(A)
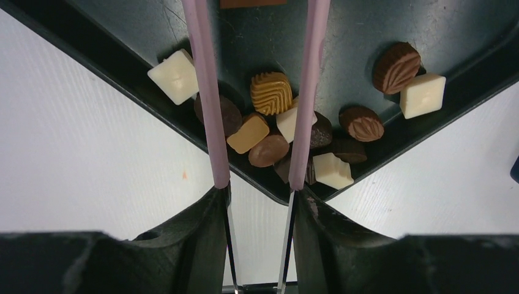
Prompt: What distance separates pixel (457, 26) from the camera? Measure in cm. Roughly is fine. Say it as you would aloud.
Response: Eighteen centimetres.

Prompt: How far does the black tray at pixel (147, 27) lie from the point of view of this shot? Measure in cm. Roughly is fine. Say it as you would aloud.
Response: Sixteen centimetres.

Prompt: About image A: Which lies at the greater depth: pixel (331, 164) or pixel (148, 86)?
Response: Pixel (331, 164).

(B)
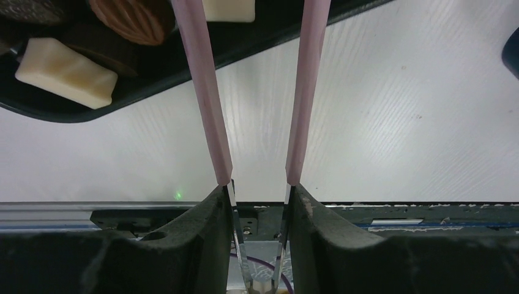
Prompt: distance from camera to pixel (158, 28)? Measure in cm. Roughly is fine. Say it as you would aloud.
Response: Twelve centimetres.

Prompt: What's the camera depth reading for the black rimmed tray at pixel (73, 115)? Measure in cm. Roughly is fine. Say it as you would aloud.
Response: Fifteen centimetres.

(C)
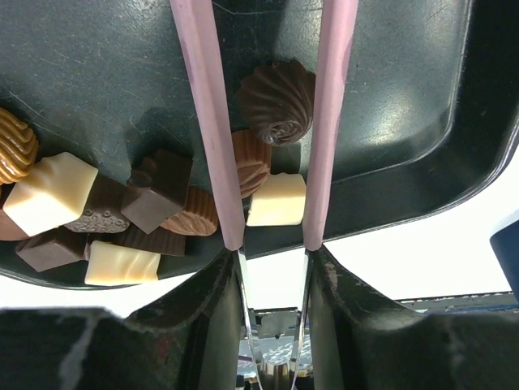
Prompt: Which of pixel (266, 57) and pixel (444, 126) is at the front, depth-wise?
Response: Pixel (266, 57).

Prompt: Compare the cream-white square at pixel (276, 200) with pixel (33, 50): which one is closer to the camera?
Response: Pixel (33, 50).

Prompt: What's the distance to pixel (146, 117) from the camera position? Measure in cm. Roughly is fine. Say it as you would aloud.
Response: Thirteen centimetres.

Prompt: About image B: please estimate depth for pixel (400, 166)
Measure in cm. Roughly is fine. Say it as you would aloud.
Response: Twenty-five centimetres.

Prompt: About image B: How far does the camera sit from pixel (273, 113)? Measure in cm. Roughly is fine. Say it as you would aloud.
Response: Nineteen centimetres.

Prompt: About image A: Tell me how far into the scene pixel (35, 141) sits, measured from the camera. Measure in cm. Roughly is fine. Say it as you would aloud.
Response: Twenty centimetres.

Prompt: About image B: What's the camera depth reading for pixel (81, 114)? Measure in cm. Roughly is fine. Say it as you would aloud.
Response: Fifteen centimetres.

